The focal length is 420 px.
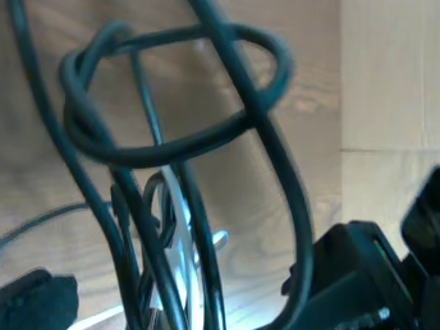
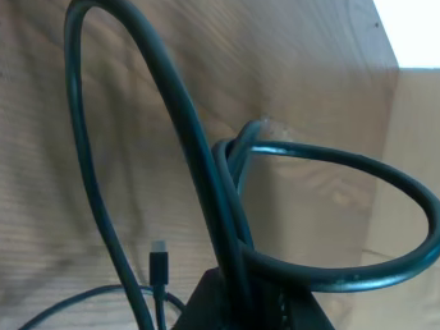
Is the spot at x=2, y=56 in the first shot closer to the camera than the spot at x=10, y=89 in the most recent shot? no
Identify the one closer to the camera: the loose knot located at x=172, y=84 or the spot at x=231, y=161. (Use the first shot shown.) the loose knot located at x=172, y=84
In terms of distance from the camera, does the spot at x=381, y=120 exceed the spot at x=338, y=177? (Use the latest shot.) yes
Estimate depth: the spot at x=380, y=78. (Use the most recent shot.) about 797 millimeters
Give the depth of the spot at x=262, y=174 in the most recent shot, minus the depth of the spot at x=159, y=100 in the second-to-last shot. 75 millimeters
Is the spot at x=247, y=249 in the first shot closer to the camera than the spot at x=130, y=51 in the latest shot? no
